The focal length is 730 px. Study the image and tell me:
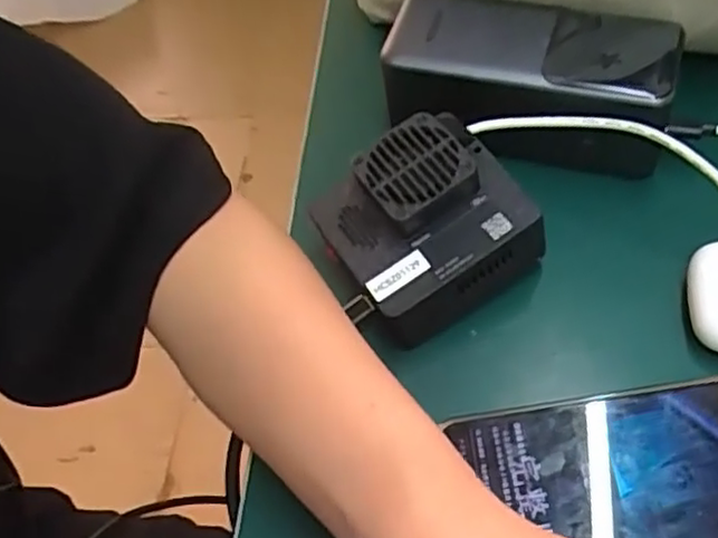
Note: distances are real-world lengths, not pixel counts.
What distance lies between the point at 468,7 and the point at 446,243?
0.415ft

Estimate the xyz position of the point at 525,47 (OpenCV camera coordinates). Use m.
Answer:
(0.073, -0.096, 0.319)

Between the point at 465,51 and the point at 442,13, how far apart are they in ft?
0.091

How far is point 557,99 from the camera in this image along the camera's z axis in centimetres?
31.1

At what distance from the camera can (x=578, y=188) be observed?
1.103ft

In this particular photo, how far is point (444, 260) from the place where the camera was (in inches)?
11.41

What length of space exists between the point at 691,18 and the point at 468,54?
110 millimetres

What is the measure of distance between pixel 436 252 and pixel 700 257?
110mm

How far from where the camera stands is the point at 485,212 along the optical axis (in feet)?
0.962

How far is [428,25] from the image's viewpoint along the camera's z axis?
0.343m

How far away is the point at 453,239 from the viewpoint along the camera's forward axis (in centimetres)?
29.2

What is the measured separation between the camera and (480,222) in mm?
293

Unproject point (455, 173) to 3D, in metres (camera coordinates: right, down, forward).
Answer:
(0.039, -0.037, 0.289)

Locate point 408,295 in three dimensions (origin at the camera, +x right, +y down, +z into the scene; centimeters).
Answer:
(2.0, 1.1, 28.7)

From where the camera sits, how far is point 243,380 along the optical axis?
0.258m

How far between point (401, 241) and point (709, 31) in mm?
189

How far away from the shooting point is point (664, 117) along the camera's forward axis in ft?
0.996

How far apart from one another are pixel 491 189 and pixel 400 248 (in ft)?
0.146
